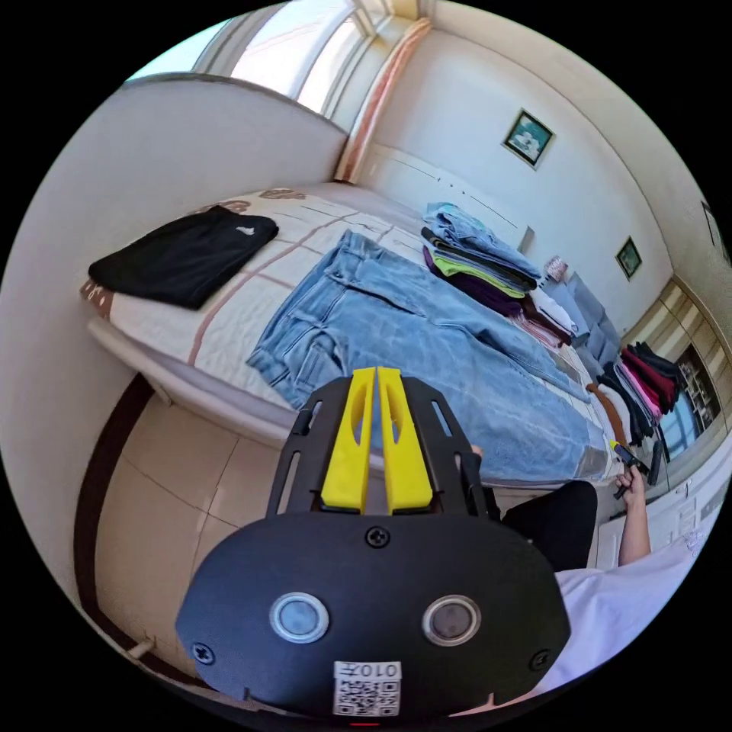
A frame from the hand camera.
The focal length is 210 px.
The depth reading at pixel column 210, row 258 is 33.2 centimeters.
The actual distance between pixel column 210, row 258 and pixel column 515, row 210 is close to 302.0 centimeters.
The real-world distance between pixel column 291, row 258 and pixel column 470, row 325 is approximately 45.4 centimeters.
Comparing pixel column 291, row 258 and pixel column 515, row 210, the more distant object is pixel column 515, row 210.
